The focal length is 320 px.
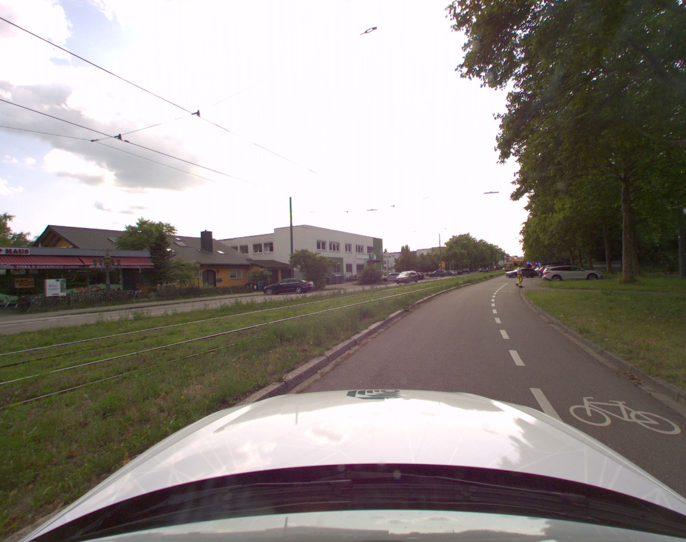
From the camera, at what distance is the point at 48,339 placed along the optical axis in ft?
30.2

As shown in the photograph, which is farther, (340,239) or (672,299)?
(340,239)

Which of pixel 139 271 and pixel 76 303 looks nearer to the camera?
pixel 76 303

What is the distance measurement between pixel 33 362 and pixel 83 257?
23547 millimetres

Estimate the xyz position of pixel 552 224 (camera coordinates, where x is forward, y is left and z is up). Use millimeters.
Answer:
(29027, -19853, 4387)

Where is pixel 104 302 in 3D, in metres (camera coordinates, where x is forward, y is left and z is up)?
(23.77, 16.24, -2.10)

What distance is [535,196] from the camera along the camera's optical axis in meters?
16.5

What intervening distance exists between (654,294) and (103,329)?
18895 millimetres

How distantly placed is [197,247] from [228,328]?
3709 centimetres

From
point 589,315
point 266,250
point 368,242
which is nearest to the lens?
point 589,315

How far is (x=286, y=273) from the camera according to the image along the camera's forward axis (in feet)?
155

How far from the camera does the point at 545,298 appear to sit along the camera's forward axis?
12365 millimetres

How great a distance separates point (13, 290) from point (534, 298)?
35.9 metres

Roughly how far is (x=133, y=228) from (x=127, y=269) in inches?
150

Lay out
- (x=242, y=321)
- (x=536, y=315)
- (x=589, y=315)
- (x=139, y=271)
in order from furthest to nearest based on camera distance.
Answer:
(x=139, y=271)
(x=242, y=321)
(x=536, y=315)
(x=589, y=315)

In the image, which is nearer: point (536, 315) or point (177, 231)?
point (536, 315)

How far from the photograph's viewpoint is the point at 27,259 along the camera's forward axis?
2342 centimetres

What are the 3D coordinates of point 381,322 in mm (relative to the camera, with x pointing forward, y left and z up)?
(8689, -1059, -1379)

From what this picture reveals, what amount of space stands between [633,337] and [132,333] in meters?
12.3

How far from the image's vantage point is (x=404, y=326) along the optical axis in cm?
851

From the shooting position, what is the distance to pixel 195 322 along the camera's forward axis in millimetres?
11530

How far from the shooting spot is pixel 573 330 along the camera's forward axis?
22.3 feet

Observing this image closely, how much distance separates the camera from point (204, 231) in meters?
43.0
